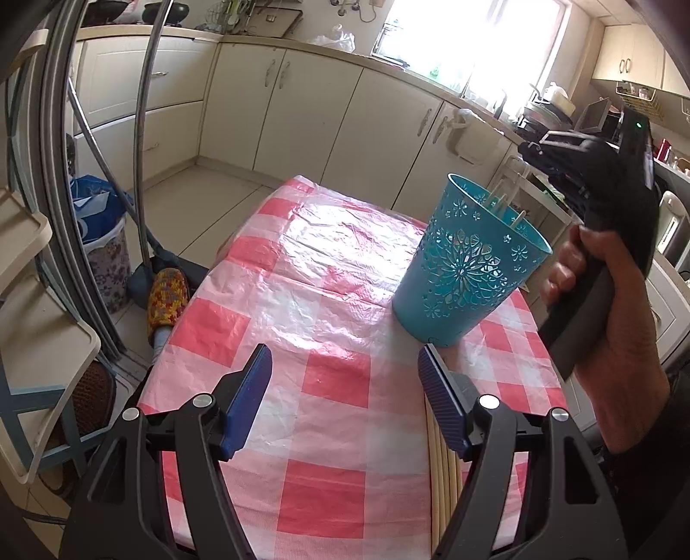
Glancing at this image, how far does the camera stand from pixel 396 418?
19.9 cm

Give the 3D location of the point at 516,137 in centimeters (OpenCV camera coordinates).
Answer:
(79.4, -65.6, 89.4)

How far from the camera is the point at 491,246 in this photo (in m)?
0.189

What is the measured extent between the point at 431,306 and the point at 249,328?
17.2 centimetres

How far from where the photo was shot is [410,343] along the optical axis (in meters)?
0.272

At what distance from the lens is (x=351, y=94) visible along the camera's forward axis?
95.3 cm

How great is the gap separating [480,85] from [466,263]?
1.754 meters

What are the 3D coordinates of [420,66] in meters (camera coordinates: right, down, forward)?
(0.478, -1.328, 1.199)

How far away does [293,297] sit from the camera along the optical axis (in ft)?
0.852

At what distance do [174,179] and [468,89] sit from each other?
1.822 m

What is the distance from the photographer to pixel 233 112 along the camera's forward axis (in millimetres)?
1057

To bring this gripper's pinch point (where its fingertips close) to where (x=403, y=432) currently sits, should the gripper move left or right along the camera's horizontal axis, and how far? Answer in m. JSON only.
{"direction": "right", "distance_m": 0.050}

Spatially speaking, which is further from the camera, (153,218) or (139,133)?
(153,218)

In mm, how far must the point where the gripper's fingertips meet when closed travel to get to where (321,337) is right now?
109

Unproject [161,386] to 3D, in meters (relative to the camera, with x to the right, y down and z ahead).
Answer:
(-0.129, 0.076, 0.144)

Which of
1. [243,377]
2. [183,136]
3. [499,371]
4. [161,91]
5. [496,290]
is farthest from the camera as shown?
[183,136]

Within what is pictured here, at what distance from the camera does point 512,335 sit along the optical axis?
0.346 m

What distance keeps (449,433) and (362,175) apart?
1.241 meters

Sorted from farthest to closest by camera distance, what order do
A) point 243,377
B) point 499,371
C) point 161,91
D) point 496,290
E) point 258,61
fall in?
point 258,61 > point 161,91 > point 499,371 > point 496,290 > point 243,377

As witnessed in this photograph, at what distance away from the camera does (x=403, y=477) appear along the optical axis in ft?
0.518

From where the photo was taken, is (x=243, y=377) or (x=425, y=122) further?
(x=425, y=122)

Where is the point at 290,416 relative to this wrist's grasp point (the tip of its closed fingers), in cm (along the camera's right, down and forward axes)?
(-3.8, 6.4, 4.1)

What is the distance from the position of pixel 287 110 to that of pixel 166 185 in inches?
27.65

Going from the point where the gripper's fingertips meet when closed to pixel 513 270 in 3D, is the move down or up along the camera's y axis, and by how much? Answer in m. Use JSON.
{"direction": "up", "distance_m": 0.043}

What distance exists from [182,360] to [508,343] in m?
0.400

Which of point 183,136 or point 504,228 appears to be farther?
point 183,136

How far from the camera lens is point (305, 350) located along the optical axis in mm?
220
